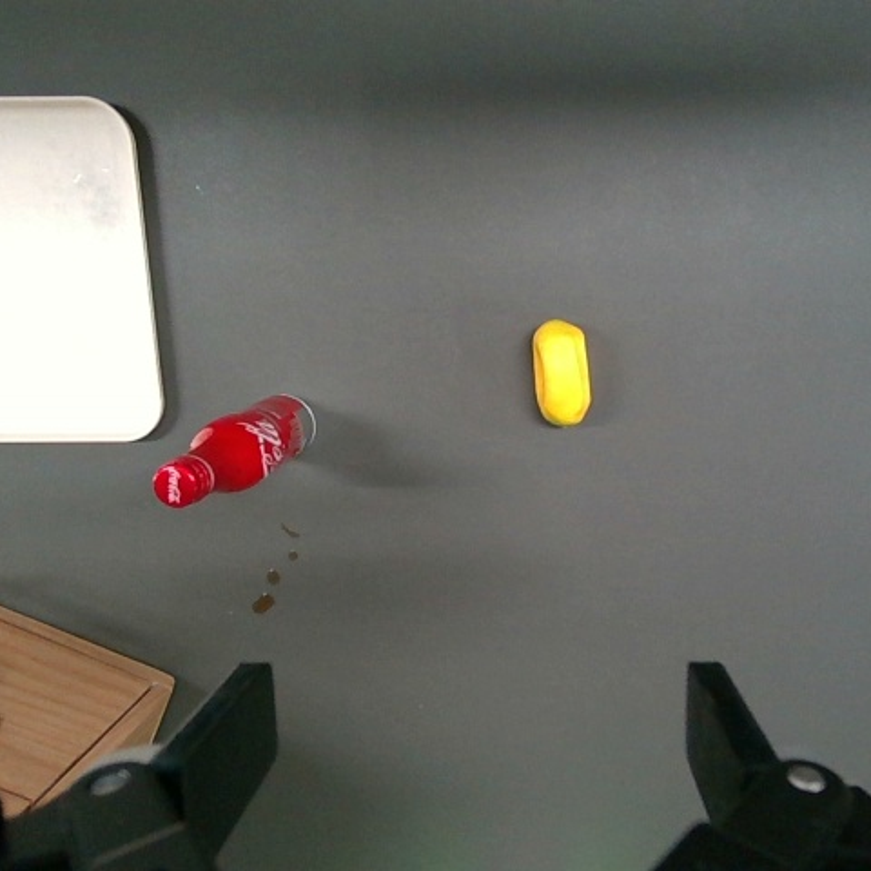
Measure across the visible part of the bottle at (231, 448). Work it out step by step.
True span ≈ 5.0 cm
Edges: (217, 419), (249, 484)
Span in pixels = √((249 − 217)² + (484 − 419)²) = 72 px
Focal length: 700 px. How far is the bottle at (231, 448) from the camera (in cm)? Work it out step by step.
Depth = focal length × true span ÷ span in pixels = 700 × 5.0 ÷ 72 = 48.6 cm
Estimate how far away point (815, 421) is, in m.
0.58
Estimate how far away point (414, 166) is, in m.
0.54
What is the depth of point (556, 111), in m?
0.54
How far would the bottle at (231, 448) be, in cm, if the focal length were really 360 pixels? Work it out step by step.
Depth = focal length × true span ÷ span in pixels = 360 × 5.0 ÷ 72 = 25.0 cm
